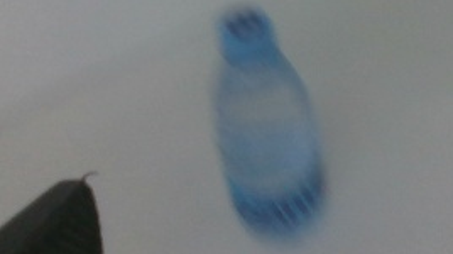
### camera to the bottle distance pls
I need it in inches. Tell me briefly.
18.0 in, roughly.

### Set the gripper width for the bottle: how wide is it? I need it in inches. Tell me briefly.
Maybe 2.3 in.

